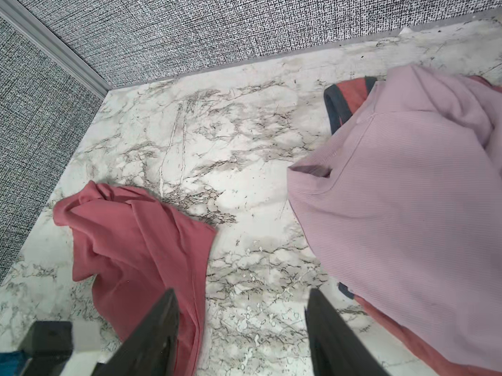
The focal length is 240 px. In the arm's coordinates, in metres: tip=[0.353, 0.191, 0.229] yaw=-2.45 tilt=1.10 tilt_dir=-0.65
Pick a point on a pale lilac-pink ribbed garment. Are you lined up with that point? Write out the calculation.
Pale lilac-pink ribbed garment: pixel (428, 202)
Going straight down, the gripper lands at: (322, 321)
Error right in the picture ≈ 0.114 m
Error up in the picture ≈ 0.075 m
Picture right, in the arm's axes = (cos(yaw), sin(yaw)) = (cos(-2.45), sin(-2.45)) = (-0.770, -0.638)
Picture up, in the arm's axes = (-sin(yaw), cos(yaw)) = (0.638, -0.770)
Move = error right · picture right + error up · picture up = 0.114 · (-0.770, -0.638) + 0.075 · (0.638, -0.770) = (-0.040, -0.130) m
Target = tip + move = (0.353, 0.191) + (-0.040, -0.130) = (0.313, 0.061) m
Distance to move = √((-0.040)² + (-0.130)²) = 0.136 m
Lined up (within 0.02 m)? 0.136 ≥ 0.02, so no
